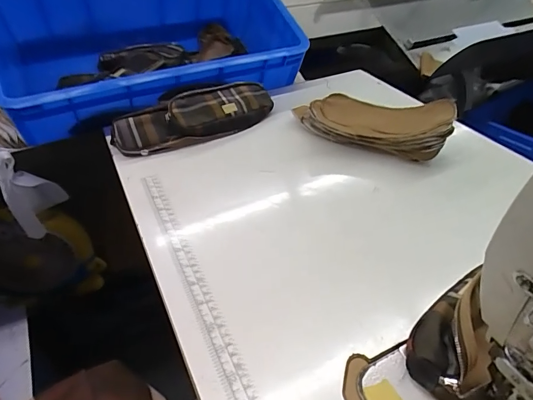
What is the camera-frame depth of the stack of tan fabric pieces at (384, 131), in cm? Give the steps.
Edge pixels: (292, 111), (455, 120)
Real size across the view ≈ 25.1 cm
Apparent size = √((455 - 292)² + (120 - 111)²) = 163 px
Focal length ≈ 370 px
Depth = focal length · real size / apparent size = 370 · 25.1 / 163 = 57.0 cm
